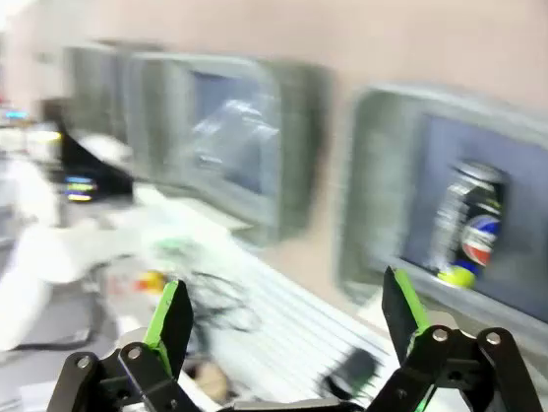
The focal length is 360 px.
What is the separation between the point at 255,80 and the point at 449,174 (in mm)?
285

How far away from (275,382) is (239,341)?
0.471ft

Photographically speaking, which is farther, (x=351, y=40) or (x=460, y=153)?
(x=351, y=40)

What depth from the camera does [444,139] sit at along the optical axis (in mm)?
330

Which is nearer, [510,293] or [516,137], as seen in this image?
[516,137]

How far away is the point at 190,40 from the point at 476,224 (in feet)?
1.695

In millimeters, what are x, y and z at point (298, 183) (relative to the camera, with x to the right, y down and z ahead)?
(29, -26, 420)

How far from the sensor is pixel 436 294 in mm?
362

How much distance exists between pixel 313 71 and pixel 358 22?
0.080 meters

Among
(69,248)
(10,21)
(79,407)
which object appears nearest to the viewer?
(79,407)

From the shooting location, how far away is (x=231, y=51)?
503 mm

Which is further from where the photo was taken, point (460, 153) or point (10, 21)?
point (10, 21)

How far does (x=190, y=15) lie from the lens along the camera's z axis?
545 mm

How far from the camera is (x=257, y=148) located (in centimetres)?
50.4

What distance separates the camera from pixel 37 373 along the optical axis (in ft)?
7.933

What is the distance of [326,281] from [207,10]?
1.499ft

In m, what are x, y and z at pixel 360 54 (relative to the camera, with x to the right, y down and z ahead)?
(0.098, -0.171, 0.375)

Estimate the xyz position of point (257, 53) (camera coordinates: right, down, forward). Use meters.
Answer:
(-0.023, -0.212, 0.472)

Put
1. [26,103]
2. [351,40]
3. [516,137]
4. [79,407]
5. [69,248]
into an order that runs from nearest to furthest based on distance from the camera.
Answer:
[79,407]
[516,137]
[351,40]
[69,248]
[26,103]

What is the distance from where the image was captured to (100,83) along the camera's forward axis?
0.755m

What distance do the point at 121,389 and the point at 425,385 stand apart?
0.278ft

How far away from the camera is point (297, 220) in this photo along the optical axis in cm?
45.1

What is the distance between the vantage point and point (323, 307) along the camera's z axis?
0.678 meters
